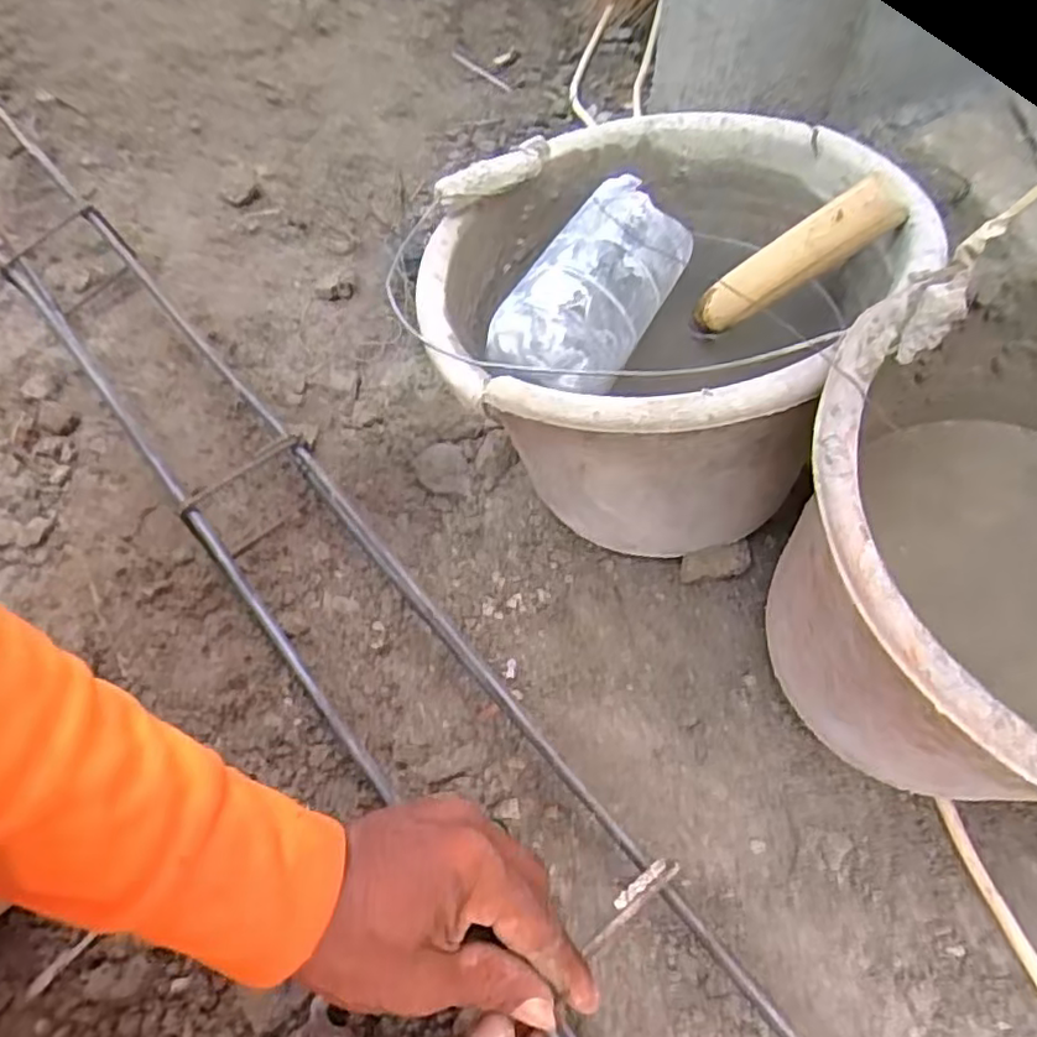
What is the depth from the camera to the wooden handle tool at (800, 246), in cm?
46.6
